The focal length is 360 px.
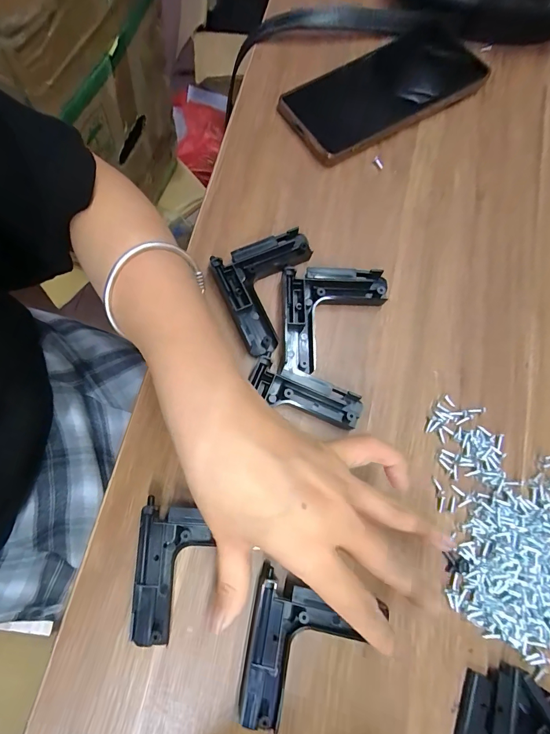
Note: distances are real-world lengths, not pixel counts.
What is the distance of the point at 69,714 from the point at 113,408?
0.237 m

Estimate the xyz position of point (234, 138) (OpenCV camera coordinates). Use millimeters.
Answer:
(-40, -191, 306)

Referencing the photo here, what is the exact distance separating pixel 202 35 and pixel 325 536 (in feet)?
3.886

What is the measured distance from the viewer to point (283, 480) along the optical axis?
15.9 centimetres

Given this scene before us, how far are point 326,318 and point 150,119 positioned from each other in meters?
0.542

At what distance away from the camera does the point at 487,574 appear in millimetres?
231

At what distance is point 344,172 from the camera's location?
302 millimetres

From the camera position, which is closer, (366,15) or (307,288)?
(307,288)

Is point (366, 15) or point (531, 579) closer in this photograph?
point (531, 579)

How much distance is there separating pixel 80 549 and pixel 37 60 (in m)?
0.474

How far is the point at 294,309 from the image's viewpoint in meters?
0.258

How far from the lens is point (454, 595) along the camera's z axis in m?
0.226

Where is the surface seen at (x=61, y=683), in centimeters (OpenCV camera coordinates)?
(-12.1, 17.7, 17.6)

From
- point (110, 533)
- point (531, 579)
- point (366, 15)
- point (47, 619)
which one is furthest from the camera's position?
point (47, 619)

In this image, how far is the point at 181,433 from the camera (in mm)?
160

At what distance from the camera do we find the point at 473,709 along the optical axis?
211 mm

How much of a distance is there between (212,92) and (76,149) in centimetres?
100.3

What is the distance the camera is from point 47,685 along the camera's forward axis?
175 millimetres

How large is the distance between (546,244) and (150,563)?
35.7cm

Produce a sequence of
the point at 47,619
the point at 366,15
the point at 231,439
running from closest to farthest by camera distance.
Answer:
1. the point at 231,439
2. the point at 366,15
3. the point at 47,619

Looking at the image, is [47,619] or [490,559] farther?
[47,619]

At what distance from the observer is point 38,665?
46.4 centimetres

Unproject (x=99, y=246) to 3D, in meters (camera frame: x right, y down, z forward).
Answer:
(-0.118, -0.078, 0.222)
